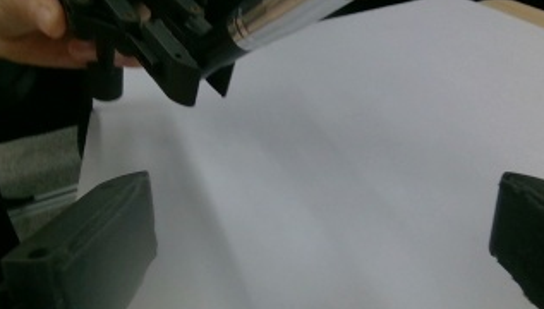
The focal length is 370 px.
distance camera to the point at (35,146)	1.385 meters
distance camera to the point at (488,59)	0.373 meters
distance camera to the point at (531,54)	0.370 meters
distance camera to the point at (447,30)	0.440 meters
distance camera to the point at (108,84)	0.283 meters
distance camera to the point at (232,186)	0.272 meters
